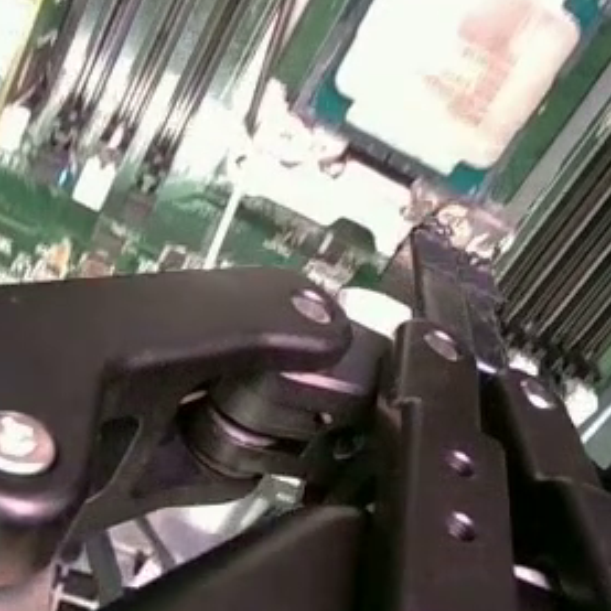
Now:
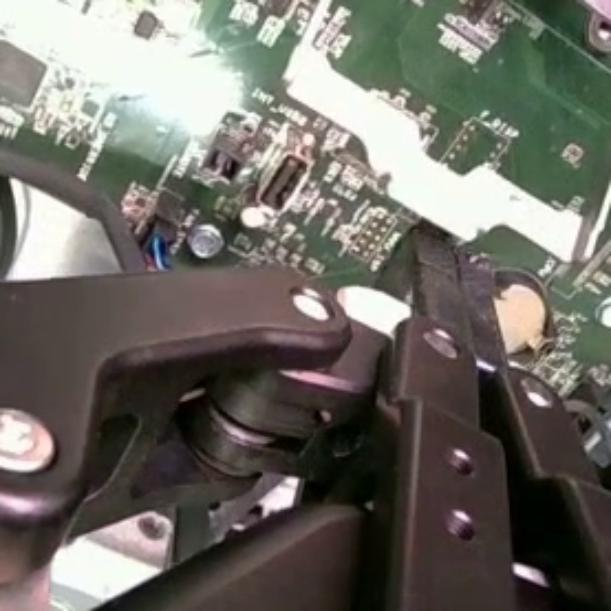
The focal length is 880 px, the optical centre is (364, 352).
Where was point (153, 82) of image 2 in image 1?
hidden
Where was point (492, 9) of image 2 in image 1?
[345, 256]
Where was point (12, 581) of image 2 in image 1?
on the gripper
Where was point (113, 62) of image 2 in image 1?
hidden
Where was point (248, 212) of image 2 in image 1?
hidden
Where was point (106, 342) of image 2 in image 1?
on the gripper
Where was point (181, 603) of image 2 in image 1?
on the gripper
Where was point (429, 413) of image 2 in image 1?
on the gripper
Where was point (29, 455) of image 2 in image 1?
on the gripper
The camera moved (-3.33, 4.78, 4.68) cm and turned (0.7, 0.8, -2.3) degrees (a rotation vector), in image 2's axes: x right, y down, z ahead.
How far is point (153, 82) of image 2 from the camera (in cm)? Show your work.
In image 1: hidden, so can't triangulate
Depth by eye ≈ 18.4 cm
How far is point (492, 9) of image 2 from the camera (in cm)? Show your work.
In image 1: (345, 256)
Lens distortion: small
Without the rotation = (345, 256) rotated by (-0.7, -0.8, 2.3) degrees = (336, 266)
Disparity in y = 266 - 9 = 257 px
Pixels from centre = 266 - 352 = -86 px
Depth = (focal length × move down - pixels from centre × move ahead) / disparity = (880 × 4.78 - (-86) × 4.68) / 257 = (4206.4 - (-402.48)) / 257 = 4608.88 / 257 = 17.9 cm
